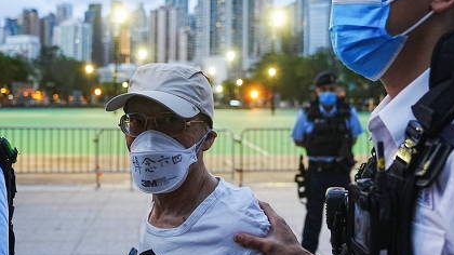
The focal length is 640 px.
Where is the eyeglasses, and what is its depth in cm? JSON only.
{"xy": [157, 122], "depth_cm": 133.4}
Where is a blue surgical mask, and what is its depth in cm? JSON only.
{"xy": [368, 29], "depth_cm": 99.9}
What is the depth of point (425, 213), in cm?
76.9
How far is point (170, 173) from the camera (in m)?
1.292
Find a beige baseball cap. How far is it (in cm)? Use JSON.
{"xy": [170, 89], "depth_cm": 129.6}
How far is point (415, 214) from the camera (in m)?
0.780
